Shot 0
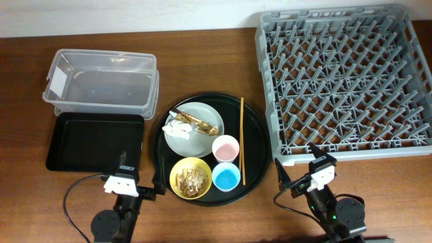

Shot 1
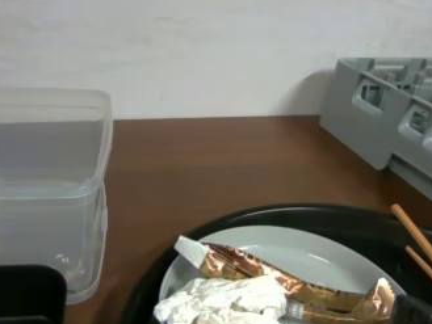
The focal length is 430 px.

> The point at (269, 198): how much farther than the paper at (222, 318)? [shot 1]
20.5 centimetres.
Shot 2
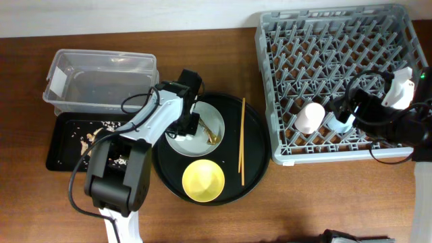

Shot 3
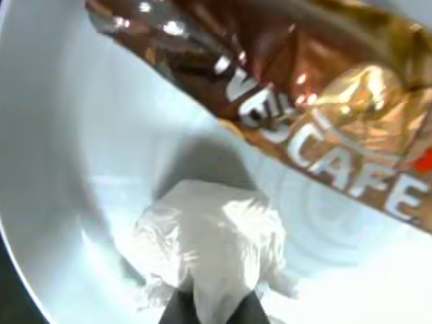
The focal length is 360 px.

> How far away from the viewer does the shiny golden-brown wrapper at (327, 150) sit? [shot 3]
9.2 centimetres.
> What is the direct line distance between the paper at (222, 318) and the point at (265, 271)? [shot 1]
5.8 centimetres.
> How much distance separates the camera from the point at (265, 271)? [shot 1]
32.1 centimetres.
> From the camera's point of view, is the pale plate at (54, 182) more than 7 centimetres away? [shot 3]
Yes.
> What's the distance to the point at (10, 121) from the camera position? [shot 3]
9.5 centimetres.
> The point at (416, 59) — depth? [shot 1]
71.2 centimetres.
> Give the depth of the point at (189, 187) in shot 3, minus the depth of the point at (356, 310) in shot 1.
-20.5 centimetres.
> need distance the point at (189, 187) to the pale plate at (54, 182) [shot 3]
4.1 centimetres.
